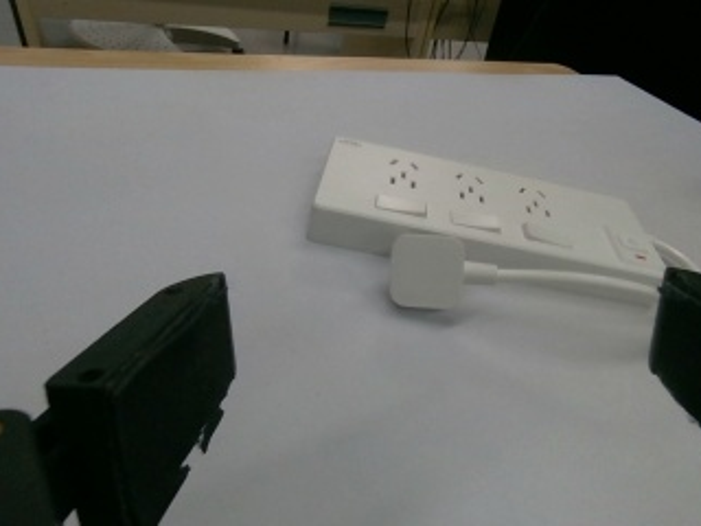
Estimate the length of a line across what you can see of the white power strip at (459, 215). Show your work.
Physical size ~ 20.6 cm
Endpoints: (321, 188), (656, 255)
Size in pixels = sqrt((656 - 321)**2 + (255 - 188)**2) = 342 px
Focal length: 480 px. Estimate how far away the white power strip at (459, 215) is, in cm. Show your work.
Depth = focal length * physical size / size in pixels = 480 * 20.6 / 342 = 28.9 cm
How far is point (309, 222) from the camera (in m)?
0.263
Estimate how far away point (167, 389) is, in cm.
7.0
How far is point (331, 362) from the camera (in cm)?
21.1
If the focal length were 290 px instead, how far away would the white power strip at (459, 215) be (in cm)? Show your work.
Depth = focal length * physical size / size in pixels = 290 * 20.6 / 342 = 17.5 cm
